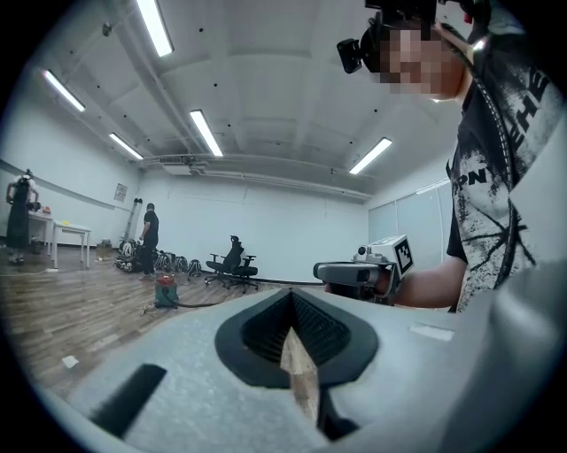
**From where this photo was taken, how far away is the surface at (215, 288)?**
2367 mm

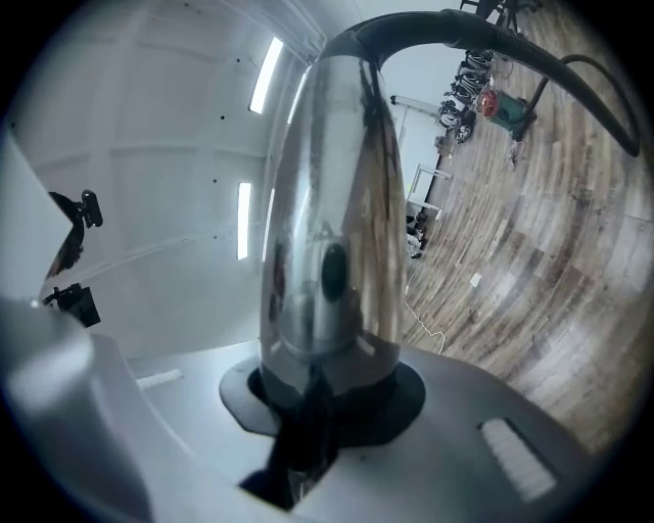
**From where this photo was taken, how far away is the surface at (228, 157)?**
2096 mm

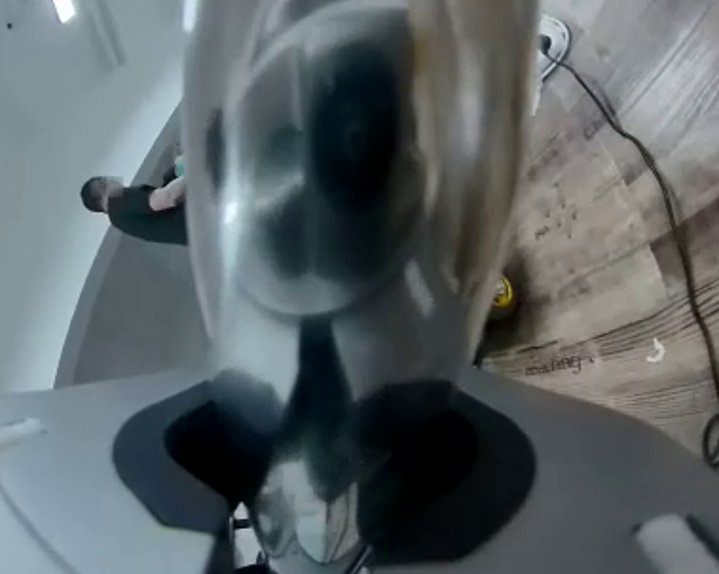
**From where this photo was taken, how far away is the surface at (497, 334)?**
685 mm

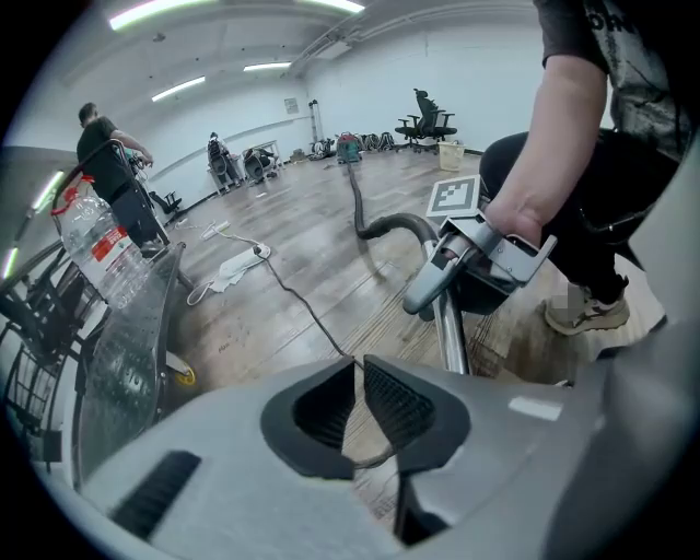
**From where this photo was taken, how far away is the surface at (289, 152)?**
4531 mm

